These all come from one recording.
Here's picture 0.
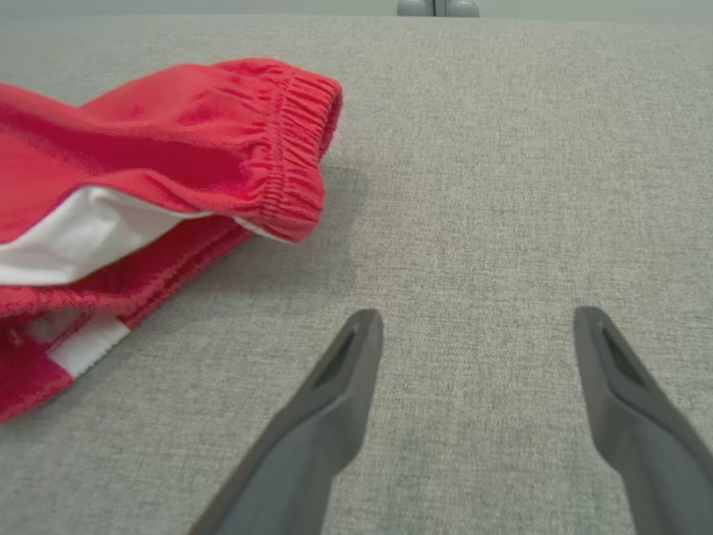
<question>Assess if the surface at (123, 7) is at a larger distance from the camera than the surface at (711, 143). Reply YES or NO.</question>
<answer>YES</answer>
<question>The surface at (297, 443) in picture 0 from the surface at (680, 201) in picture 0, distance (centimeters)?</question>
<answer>18</answer>
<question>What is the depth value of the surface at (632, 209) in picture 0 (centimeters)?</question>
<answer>18</answer>
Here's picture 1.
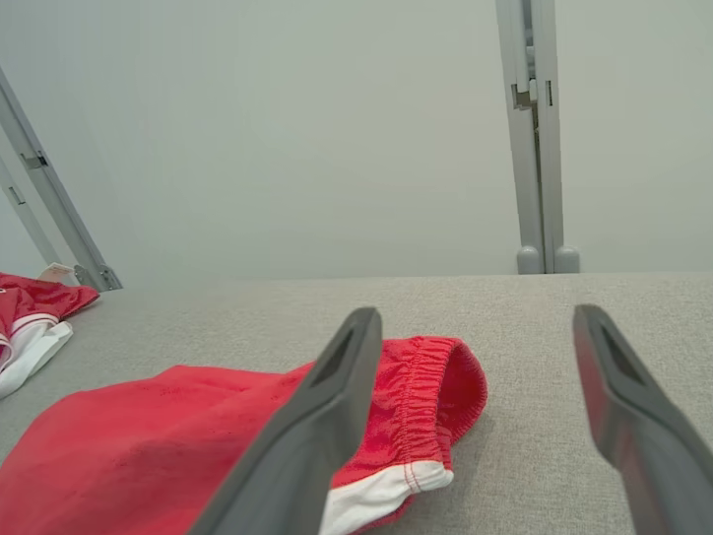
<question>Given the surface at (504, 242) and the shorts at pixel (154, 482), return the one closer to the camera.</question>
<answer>shorts at pixel (154, 482)</answer>
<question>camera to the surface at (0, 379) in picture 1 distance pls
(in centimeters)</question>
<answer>50</answer>
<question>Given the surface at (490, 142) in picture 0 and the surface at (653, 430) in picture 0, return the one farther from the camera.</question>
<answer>surface at (490, 142) in picture 0</answer>
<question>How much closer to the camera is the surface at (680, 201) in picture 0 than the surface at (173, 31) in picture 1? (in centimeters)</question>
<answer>71</answer>
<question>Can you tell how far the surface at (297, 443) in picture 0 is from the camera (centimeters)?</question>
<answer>8</answer>
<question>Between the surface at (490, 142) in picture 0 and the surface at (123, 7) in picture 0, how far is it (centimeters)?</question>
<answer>74</answer>
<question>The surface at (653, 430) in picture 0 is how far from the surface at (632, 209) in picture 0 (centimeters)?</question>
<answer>14</answer>
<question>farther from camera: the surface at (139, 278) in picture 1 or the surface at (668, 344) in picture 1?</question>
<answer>surface at (139, 278) in picture 1</answer>
